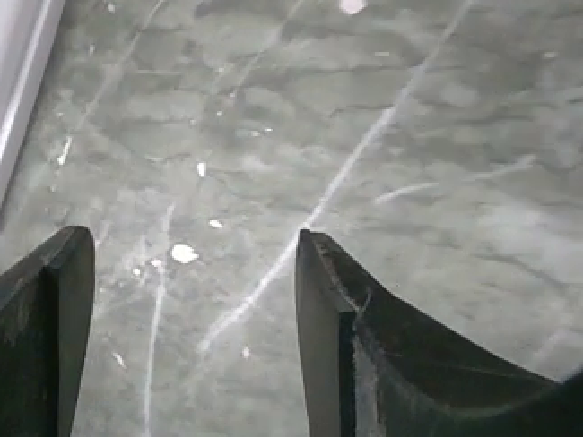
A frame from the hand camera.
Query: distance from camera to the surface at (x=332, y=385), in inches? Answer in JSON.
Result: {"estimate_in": 4.1}
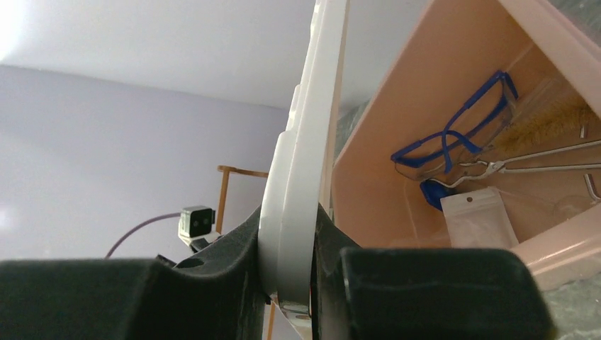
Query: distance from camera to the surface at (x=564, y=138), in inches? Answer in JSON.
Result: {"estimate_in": 10.1}
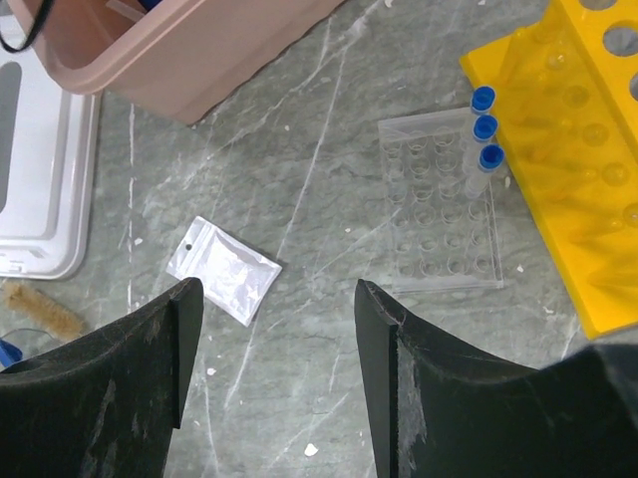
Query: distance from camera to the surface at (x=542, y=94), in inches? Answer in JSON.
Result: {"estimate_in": 13.0}
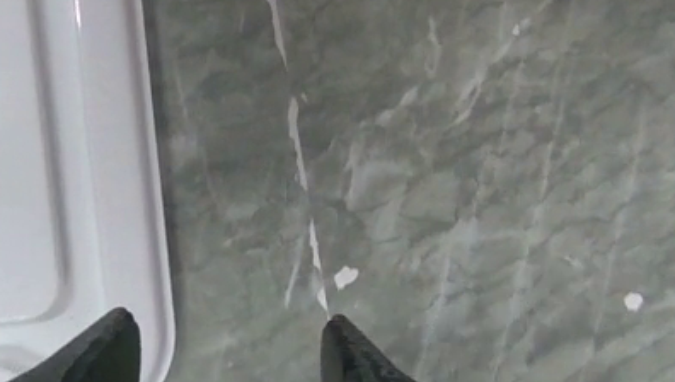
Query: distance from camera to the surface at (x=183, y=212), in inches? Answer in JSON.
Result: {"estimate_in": 9.5}
